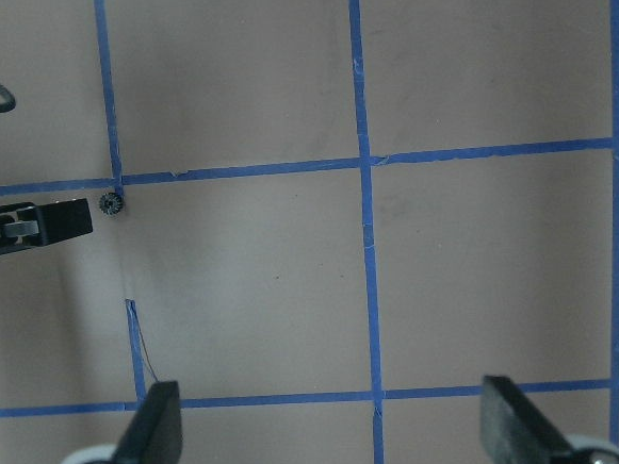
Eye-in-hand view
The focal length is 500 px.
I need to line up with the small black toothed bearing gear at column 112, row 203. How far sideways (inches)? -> 7.5 in left
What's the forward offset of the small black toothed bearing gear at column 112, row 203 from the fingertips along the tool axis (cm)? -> 34.0 cm
